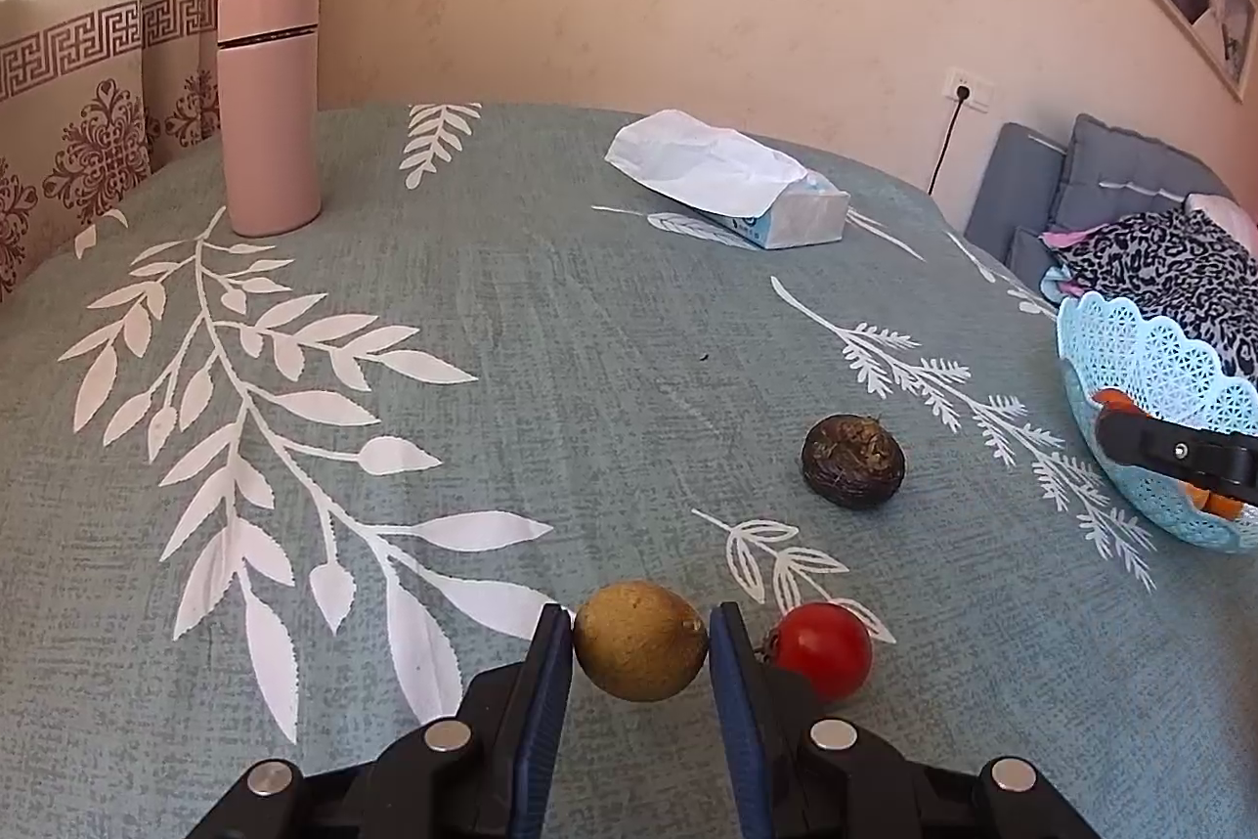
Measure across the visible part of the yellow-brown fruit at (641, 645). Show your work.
Actual size: about 2.6 cm
Opposite edges: (641, 580), (641, 702)
Size in pixels = 702 - 580 = 122 px
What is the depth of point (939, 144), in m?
1.30
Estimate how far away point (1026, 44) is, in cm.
110.0
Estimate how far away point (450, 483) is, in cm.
19.1
